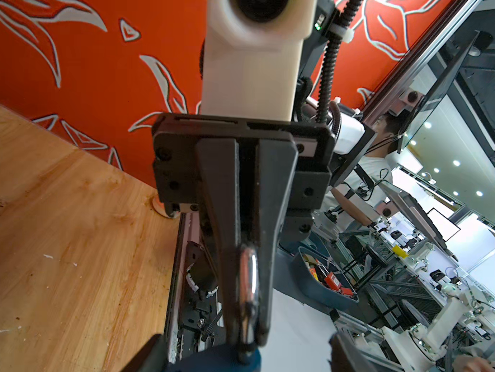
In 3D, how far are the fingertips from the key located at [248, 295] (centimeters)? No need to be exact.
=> 3 centimeters
